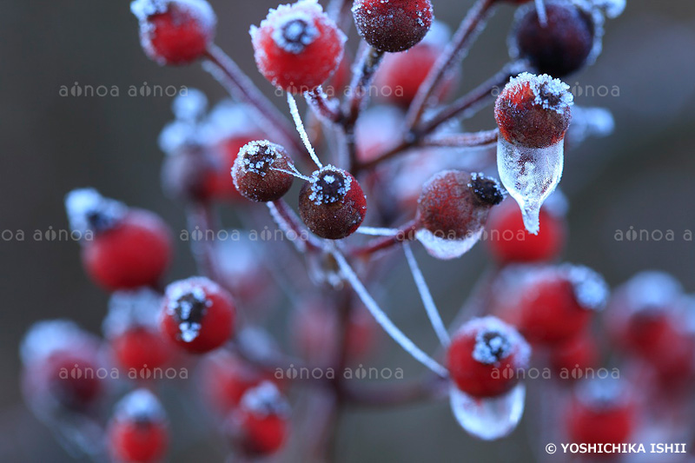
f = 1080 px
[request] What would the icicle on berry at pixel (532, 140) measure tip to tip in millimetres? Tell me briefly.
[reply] Best guess, 14 mm.
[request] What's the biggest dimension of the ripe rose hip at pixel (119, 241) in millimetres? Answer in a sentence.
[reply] It's 15 mm long.
